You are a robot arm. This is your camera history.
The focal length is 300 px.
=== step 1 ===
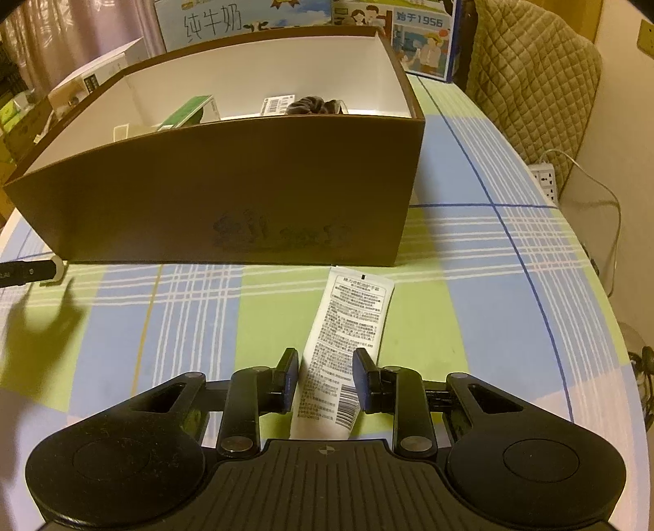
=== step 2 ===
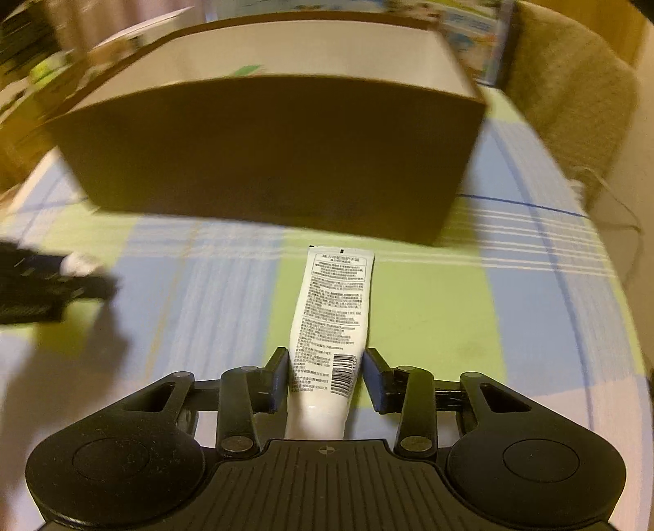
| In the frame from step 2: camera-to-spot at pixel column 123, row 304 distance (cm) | 19.4 |
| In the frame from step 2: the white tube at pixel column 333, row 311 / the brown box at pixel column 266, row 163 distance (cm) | 9.9 |
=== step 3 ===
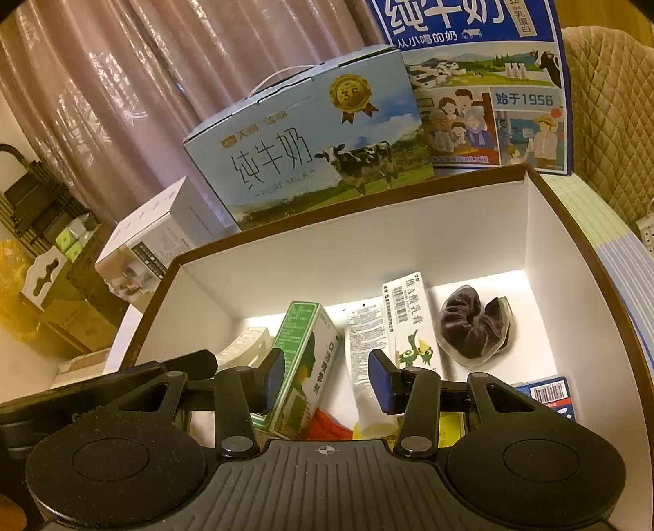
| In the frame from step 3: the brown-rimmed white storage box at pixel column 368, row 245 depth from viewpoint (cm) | 25.8 |
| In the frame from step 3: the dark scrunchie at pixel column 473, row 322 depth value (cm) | 21.4 |
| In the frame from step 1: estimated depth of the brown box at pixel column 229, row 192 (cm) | 16.5 |
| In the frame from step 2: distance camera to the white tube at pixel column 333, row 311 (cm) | 17.9 |
